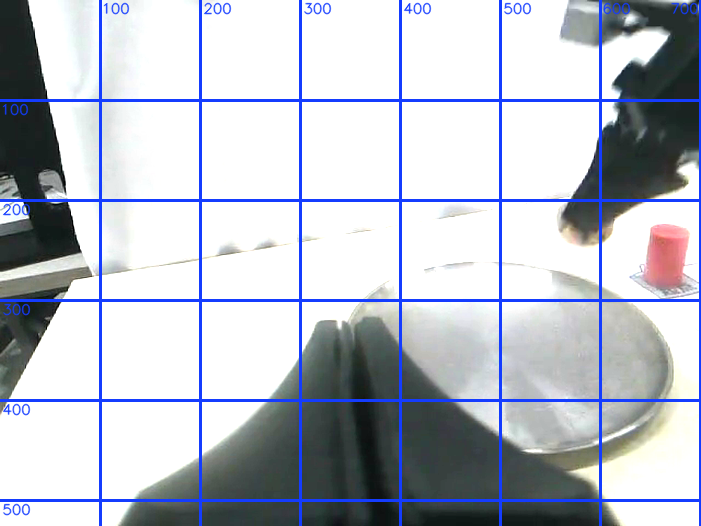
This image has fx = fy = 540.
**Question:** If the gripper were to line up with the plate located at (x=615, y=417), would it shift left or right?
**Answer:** right

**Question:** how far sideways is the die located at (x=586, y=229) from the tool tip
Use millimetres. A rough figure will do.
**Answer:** right by 160 mm

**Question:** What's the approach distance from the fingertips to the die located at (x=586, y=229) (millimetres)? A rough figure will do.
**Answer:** 248 mm

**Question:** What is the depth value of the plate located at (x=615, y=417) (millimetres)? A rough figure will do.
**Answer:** 371 mm

